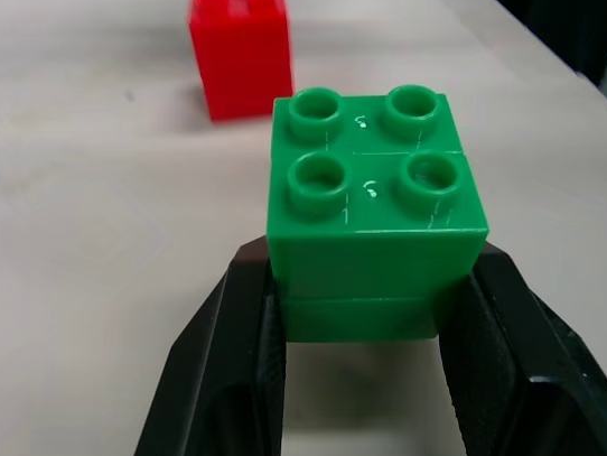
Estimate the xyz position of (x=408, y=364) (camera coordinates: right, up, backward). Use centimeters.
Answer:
(2.1, -2.8, -8.9)

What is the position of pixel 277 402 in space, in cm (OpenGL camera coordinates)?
(-0.4, -3.0, -7.5)

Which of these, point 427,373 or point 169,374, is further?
point 427,373

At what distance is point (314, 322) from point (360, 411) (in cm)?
2.0

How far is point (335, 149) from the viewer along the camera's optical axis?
0.079m

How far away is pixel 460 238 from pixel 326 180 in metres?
0.024

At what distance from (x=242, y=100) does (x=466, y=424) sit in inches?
4.69

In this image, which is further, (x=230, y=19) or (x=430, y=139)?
(x=230, y=19)

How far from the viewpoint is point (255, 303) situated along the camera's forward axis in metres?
0.072

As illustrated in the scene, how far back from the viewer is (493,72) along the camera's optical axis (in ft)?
0.587

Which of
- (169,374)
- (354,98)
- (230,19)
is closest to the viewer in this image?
(169,374)

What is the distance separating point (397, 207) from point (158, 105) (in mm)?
130

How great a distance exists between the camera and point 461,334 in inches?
3.06

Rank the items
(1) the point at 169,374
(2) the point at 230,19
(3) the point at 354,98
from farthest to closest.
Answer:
1. (2) the point at 230,19
2. (3) the point at 354,98
3. (1) the point at 169,374

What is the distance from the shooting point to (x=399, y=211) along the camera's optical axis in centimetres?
6.9

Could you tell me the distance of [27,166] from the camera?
0.493 feet

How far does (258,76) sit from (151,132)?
0.044 metres

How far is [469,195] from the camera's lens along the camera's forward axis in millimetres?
70

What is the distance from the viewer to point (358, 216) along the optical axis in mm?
68

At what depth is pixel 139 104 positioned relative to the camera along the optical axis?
17.1 cm

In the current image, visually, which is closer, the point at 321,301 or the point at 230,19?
the point at 321,301

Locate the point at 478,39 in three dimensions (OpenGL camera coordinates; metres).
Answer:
(0.081, 0.087, -0.199)
